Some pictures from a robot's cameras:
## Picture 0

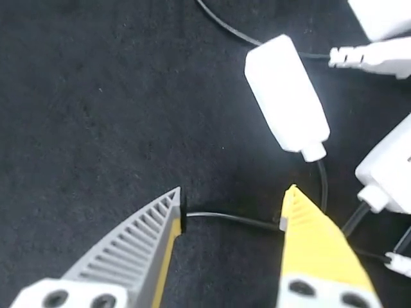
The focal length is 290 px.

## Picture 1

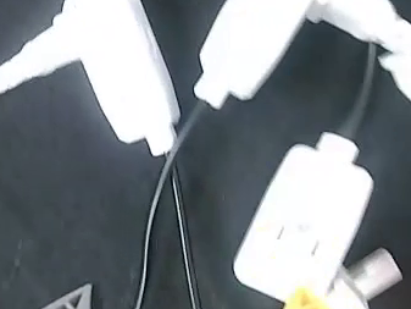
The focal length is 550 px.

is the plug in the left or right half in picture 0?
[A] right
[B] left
[A]
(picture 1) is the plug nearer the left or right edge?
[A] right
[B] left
[A]
